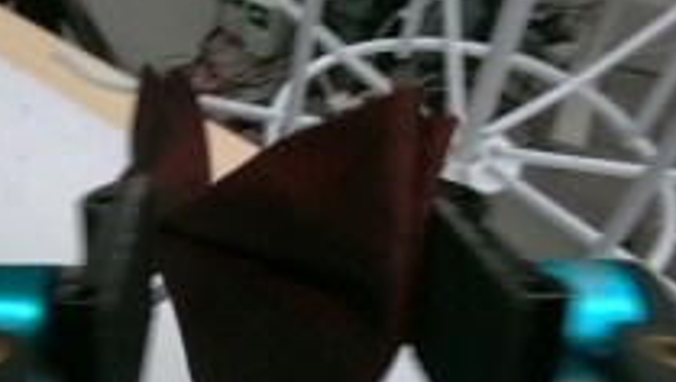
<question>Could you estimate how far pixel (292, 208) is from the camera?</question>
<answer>10.4 cm</answer>
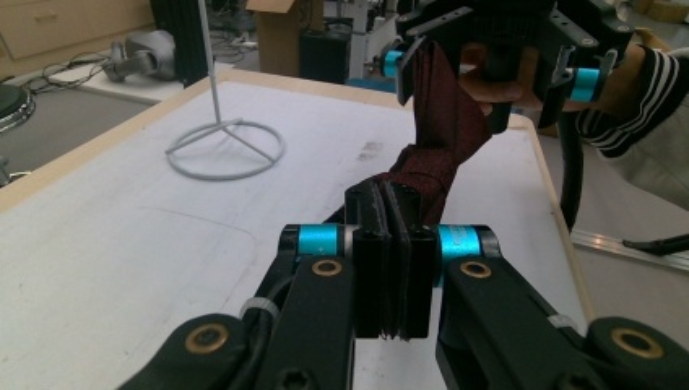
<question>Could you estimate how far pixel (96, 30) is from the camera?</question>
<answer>251.0 cm</answer>
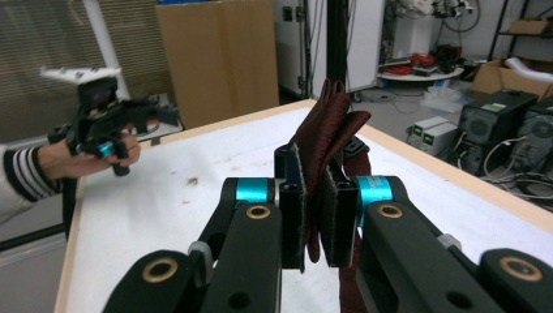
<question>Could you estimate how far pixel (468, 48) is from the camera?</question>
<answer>295.5 cm</answer>
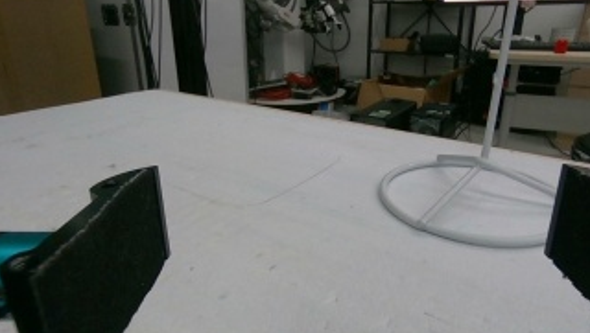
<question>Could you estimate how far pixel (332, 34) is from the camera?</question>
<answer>359.0 cm</answer>
